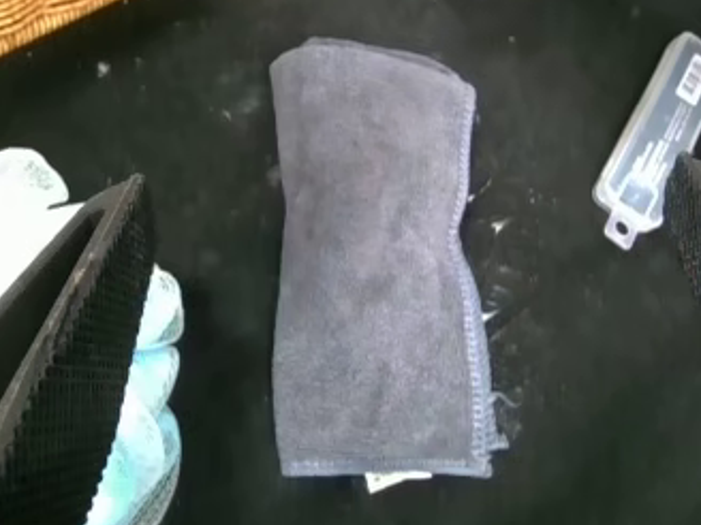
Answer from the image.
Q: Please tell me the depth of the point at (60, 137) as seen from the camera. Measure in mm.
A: Approximately 286 millimetres
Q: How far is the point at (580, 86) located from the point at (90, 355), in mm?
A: Approximately 333 millimetres
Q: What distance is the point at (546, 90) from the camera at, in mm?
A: Approximately 358 millimetres
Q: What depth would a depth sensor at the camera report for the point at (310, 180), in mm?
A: Approximately 281 millimetres
